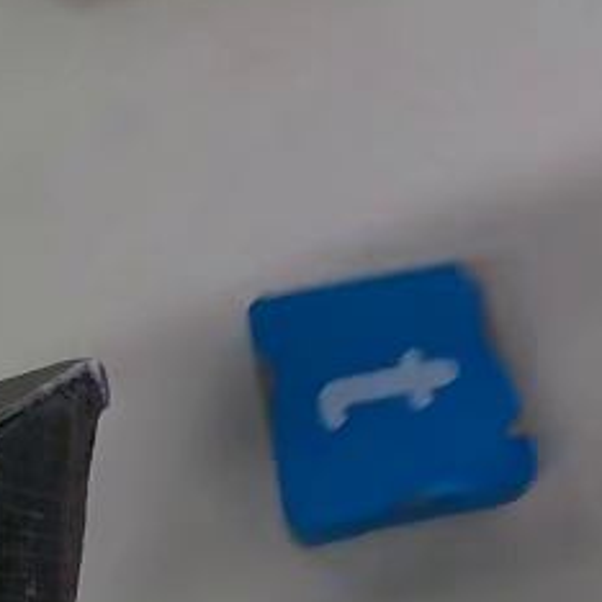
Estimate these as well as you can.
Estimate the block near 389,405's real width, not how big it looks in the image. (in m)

Approximately 0.03 metres.

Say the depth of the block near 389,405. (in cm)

Approximately 12 centimetres.

